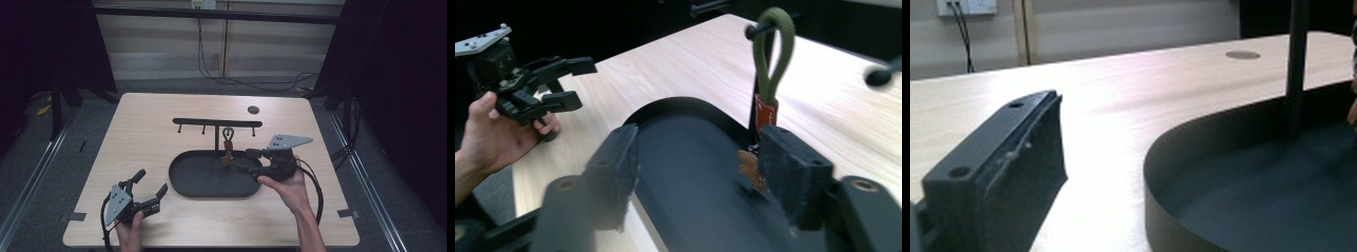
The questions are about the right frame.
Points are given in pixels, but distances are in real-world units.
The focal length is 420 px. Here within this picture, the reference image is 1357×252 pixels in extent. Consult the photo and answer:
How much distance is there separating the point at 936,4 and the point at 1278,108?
125.5 centimetres

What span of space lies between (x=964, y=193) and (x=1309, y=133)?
0.950 ft

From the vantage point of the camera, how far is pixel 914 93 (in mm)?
443

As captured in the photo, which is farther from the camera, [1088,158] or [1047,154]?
[1088,158]

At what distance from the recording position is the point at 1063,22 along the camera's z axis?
1468mm

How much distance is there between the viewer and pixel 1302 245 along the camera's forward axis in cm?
19.7

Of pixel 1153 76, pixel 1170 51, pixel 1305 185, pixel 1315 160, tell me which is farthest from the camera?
pixel 1170 51

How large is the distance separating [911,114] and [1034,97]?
0.330 m

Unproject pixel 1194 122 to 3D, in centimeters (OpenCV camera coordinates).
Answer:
(3.9, -0.3, 26.1)

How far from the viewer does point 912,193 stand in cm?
26.0

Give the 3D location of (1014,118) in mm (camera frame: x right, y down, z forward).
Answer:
(-24, -2, 90)

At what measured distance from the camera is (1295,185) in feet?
0.802

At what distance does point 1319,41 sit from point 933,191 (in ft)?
2.223

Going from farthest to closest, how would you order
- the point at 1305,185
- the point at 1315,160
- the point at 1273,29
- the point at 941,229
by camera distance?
1. the point at 1273,29
2. the point at 1315,160
3. the point at 1305,185
4. the point at 941,229

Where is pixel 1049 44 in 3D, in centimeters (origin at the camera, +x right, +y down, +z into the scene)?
(-28.9, -28.6, 148.7)

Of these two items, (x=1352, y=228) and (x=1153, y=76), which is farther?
(x=1153, y=76)

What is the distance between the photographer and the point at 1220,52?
575 mm

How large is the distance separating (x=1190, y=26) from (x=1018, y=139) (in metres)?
1.604

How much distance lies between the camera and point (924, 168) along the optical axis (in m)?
0.290

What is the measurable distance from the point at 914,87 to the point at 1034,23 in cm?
103.1

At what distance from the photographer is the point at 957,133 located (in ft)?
1.117

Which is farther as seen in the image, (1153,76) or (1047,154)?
(1153,76)

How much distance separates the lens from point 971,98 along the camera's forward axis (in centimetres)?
41.8
